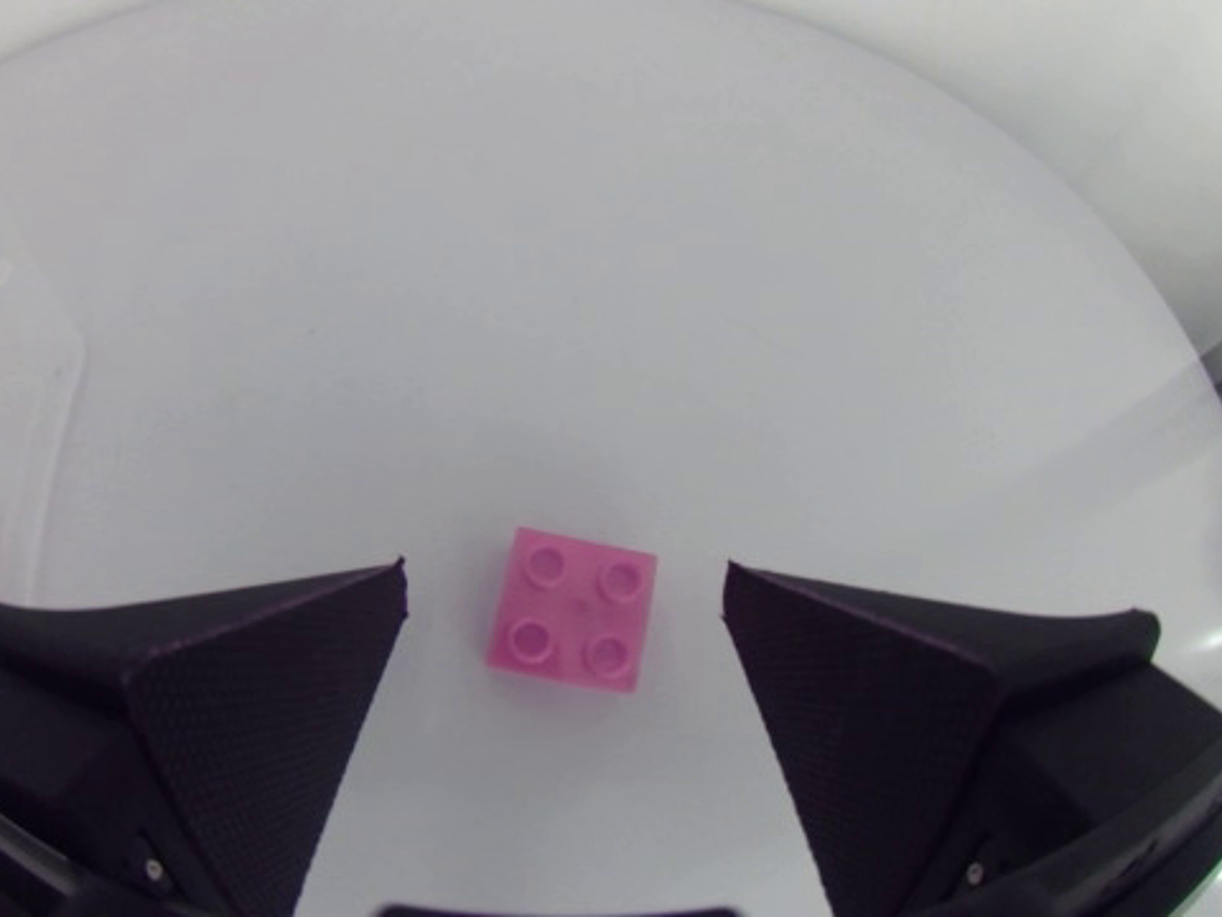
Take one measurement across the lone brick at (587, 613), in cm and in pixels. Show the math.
Actual size ~ 3.2 cm
Opposite edges: (501, 596), (645, 626)
Size in pixels = sqrt((645 - 501)**2 + (626 - 596)**2) = 147 px
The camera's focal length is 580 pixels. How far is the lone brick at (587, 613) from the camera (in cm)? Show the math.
Distance = focal length * actual size / size in pixels = 580 * 3.2 / 147 = 12.6 cm
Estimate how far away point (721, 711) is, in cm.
12.6
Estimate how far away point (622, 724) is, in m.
0.123
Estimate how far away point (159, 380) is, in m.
0.144
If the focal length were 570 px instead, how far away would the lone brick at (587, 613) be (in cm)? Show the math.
Distance = focal length * actual size / size in pixels = 570 * 3.2 / 147 = 12.4 cm
